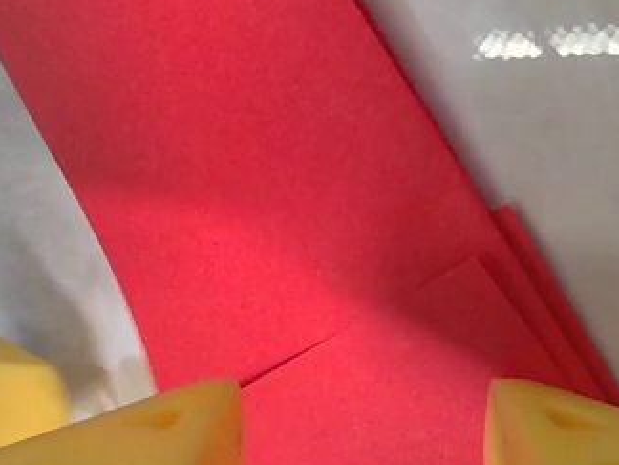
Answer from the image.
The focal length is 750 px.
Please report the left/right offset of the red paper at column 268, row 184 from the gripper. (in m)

left: 0.015 meters

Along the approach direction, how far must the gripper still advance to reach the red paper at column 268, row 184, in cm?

approximately 2.9 centimeters

